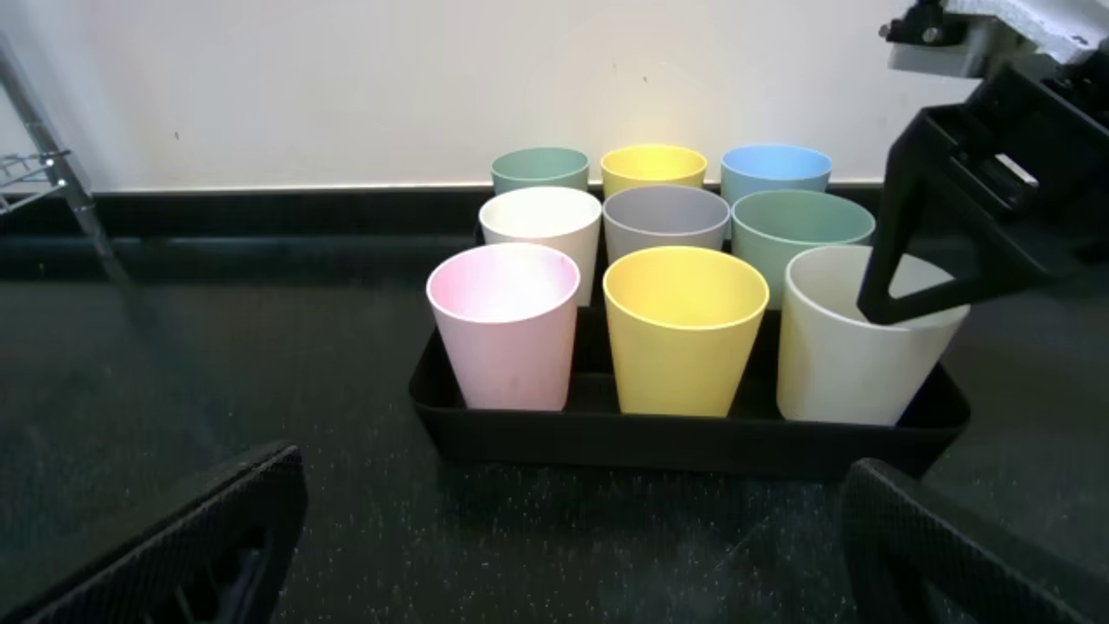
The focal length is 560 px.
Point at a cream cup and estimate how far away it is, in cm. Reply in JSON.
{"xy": [849, 349], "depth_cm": 23.7}
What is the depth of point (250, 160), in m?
0.520
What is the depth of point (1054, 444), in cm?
27.8
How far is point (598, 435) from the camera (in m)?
0.265
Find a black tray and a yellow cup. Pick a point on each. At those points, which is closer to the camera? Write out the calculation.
Black tray: at (693, 449), depth ≈ 26.3 cm
Yellow cup: at (685, 330), depth ≈ 22.7 cm
Depths: 22.7 < 26.3
Closer to the camera: yellow cup
